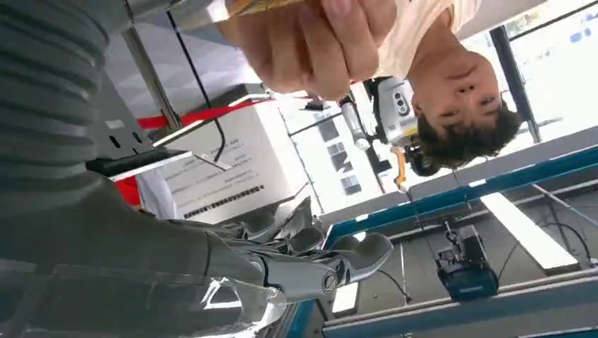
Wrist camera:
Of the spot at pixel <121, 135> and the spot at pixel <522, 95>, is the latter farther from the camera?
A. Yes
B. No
A.
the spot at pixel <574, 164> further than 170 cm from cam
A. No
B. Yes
B.
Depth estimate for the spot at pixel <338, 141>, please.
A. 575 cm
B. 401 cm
A.
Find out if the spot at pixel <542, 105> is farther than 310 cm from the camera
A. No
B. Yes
B.
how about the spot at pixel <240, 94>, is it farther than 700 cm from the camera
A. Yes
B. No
B.
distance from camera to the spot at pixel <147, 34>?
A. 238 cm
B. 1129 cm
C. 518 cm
A.
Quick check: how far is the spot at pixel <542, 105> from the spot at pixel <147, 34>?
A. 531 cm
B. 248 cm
A.
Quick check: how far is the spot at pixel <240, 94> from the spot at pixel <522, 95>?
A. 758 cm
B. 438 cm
B.
